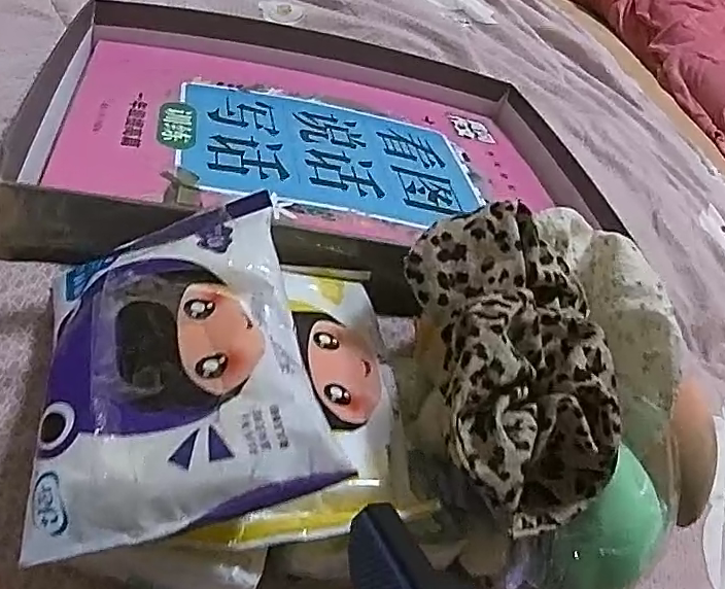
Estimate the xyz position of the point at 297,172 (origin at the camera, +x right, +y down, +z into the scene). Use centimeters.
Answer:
(-3.1, -6.0, 30.9)

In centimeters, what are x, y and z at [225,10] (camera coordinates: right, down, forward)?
(-9.2, -21.8, 44.1)

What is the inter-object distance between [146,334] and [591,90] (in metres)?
0.595

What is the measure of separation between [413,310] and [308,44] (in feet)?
0.763

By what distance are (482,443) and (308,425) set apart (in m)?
0.049

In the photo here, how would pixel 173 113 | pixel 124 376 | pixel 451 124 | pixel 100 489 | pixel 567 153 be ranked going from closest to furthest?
pixel 100 489 < pixel 124 376 < pixel 173 113 < pixel 567 153 < pixel 451 124

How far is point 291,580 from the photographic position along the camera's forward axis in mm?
172

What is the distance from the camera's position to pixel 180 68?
36.2cm

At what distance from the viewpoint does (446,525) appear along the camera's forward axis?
17.5 centimetres

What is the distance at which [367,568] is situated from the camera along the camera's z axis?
0.355 ft

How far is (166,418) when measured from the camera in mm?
137

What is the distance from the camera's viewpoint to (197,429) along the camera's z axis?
0.443 feet

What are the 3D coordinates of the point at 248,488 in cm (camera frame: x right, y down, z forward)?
(-2.3, 4.1, 12.7)

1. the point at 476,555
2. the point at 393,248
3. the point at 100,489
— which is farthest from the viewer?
the point at 393,248

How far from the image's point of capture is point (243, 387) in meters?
0.144

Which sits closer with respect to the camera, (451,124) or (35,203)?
(35,203)

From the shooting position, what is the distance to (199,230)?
0.188m

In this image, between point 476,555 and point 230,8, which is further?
point 230,8

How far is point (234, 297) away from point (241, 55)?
283 mm

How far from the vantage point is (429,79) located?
1.438ft

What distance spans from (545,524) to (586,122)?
0.444 meters

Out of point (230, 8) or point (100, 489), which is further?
point (230, 8)

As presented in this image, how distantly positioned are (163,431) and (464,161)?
30.1 cm
